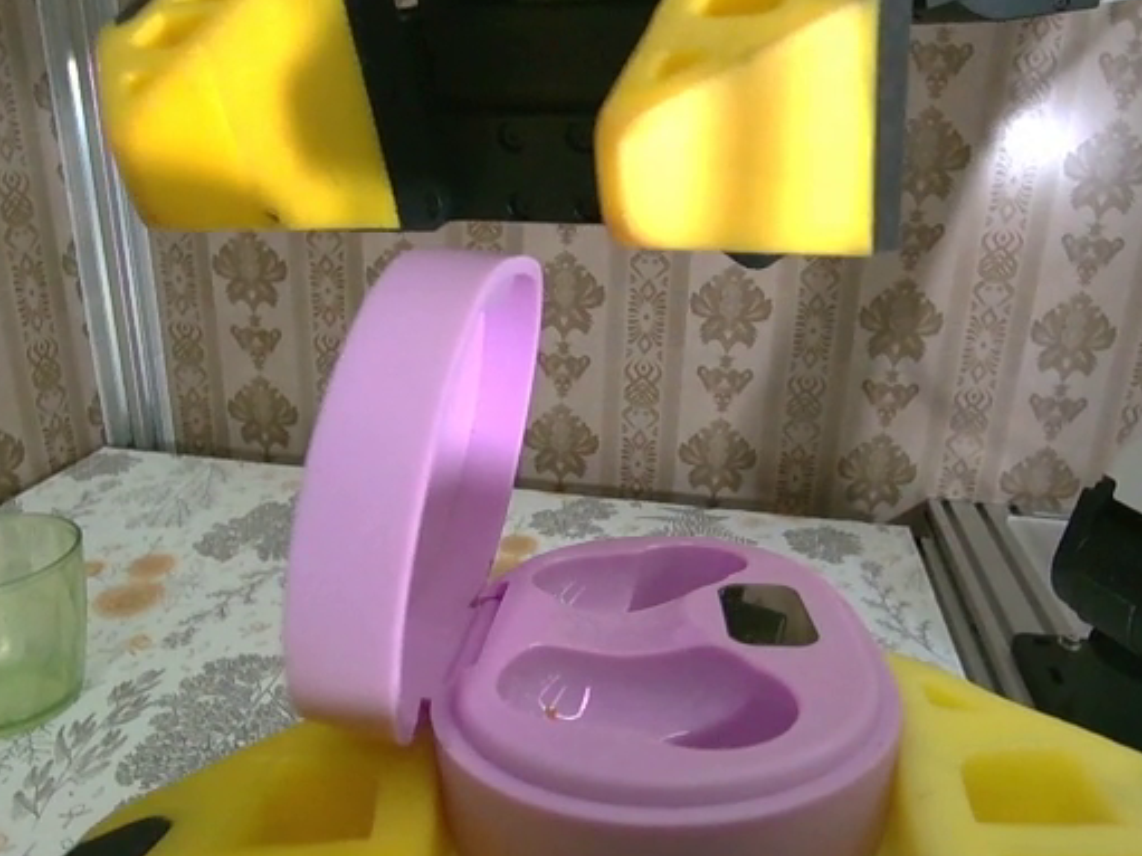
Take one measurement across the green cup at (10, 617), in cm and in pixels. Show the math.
Actual span ≈ 11.2 cm
Opposite edges: (10, 512), (10, 729)
Span in the image = 729 - 512 = 217 px
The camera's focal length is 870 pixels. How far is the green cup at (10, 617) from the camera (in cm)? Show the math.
Distance = focal length · actual span / span in the image = 870 · 11.2 / 217 = 44.9 cm
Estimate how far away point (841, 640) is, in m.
0.077
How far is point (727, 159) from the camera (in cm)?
9.7
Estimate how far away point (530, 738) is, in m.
0.062
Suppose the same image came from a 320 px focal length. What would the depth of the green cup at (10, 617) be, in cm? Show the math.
Distance = focal length · actual span / span in the image = 320 · 11.2 / 217 = 16.5 cm
